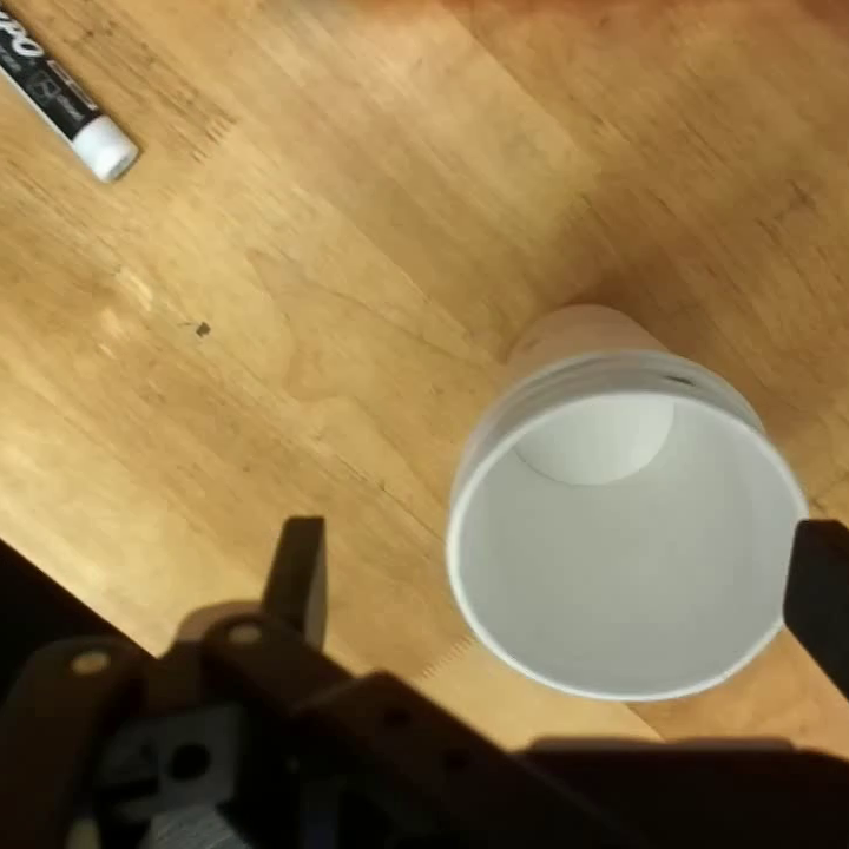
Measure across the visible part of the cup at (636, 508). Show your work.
Real size: about 9.5 cm
Endpoints: (548, 684), (706, 370)
Size in pixels = sqrt((706 - 548)^2 + (684 - 370)^2) = 352 px
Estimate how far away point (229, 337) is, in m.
0.352
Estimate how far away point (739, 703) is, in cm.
39.2
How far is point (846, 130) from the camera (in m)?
0.293
